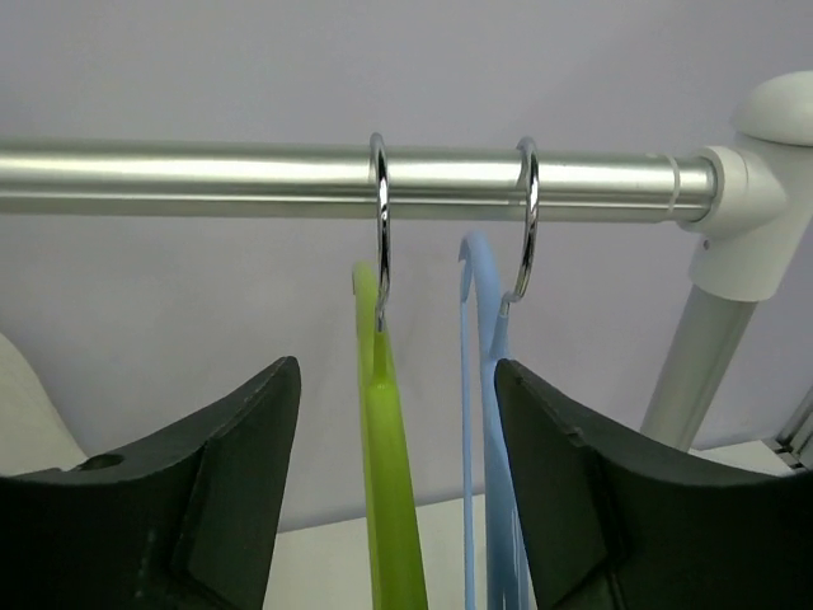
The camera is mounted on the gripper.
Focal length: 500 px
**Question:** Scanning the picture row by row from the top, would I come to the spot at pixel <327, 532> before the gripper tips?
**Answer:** no

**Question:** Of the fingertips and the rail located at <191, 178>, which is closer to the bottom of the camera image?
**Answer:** the fingertips

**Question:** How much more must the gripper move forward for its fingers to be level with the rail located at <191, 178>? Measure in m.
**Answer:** 0.025m

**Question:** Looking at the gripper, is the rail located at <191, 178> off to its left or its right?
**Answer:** left

